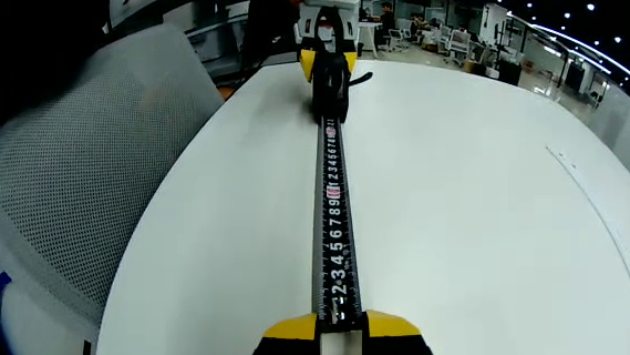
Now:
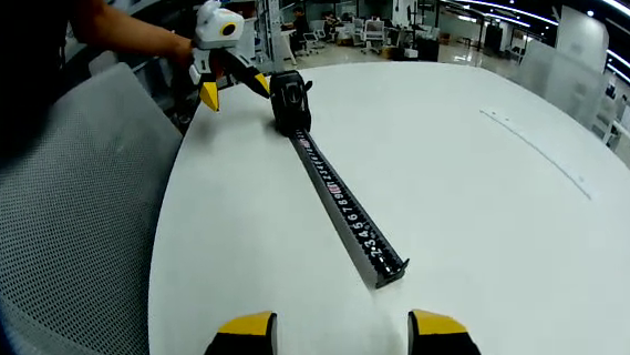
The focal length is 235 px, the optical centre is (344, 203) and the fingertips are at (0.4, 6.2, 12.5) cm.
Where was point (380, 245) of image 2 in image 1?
[347, 266]
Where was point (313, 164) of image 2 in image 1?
[325, 158]
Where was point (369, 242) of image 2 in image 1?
[337, 260]
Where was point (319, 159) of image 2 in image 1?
[337, 152]
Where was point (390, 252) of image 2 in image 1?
[352, 274]
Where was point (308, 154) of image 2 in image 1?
[326, 145]
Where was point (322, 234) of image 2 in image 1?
[303, 239]
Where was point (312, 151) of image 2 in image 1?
[334, 142]
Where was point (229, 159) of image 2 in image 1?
[254, 134]
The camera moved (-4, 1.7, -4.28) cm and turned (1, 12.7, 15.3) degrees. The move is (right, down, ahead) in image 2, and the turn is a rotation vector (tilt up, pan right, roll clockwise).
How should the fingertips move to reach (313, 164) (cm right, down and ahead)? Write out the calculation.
Same point in image 1: (325, 158)
Lens distortion: small
With the camera's turn undone = (325, 158) rotated by (-1, -12.7, -15.3) degrees = (260, 174)
Shift in x = 260 − 313 = -53 px
Pixels from centre = 260 − 344 = -84 px
Depth = (focal length × move right − pixels from centre × move ahead) / shift = (235 × (-4) − (-84) × (-4.28)) / (-53) = (-940 − 359.52) / (-53) = -1299.52 / (-53) = 24.5 cm
Right of the camera = (x − centre x) × depth / focal length = (313 − 344) × 24.5 / 235 = -3.2 cm
Down from the camera = (y − centre y) × depth / focal length = (164 − 203) × 24.5 / 235 = -4.1 cm
From the fingertips = (right, down, depth) − fingertips = (-3.2, -4.1, 24.5) − (0.4, 6.2, 12.5) = (-3.6, -10.3, 12.0) cm
Between the fingers? no
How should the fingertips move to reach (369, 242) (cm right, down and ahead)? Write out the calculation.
Same point in image 1: (337, 260)
Lens distortion: small
With the camera's turn undone = (337, 260) rotated by (-1, -12.7, -15.3) degrees = (301, 273)
Shift in x = 301 − 369 = -68 px
Pixels from centre = 301 − 344 = -43 px
Depth = (focal length × move right − pixels from centre × move ahead) / shift = (235 × (-4) − (-43) × (-4.28)) / (-68) = (-940 − 184.04) / (-68) = -1124.04 / (-68) = 16.5 cm
Right of the camera = (x − centre x) × depth / focal length = (369 − 344) × 16.5 / 235 = 1.8 cm
Down from the camera = (y − centre y) × depth / focal length = (242 − 203) × 16.5 / 235 = 2.7 cm
From the fingertips = (right, down, depth) − fingertips = (1.8, 2.7, 16.5) − (0.4, 6.2, 12.5) = (1.4, -3.5, 4.0) cm
Between the fingers? no
